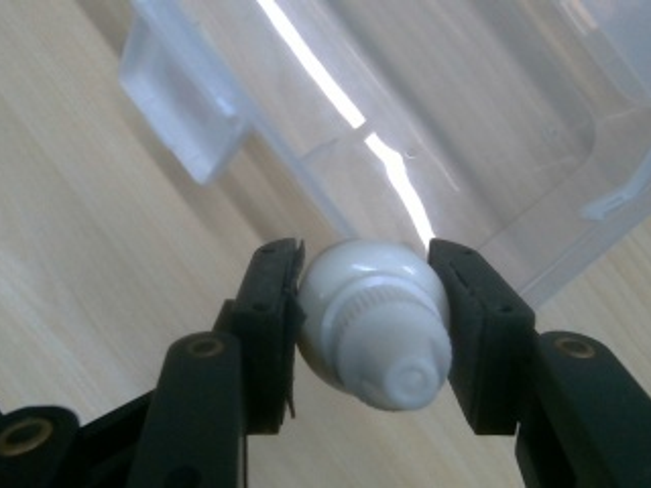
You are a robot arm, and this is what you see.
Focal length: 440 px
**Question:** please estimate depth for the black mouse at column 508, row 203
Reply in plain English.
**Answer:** This image doesn't seem to have a black mouse in it.

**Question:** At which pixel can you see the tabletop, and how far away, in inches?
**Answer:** column 13, row 192, 10.0 inches

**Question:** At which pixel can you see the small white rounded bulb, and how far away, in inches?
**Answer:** column 371, row 322, 2.9 inches

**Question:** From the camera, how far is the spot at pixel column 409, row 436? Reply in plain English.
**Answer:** The camera is 10.6 inches from the spot at pixel column 409, row 436.

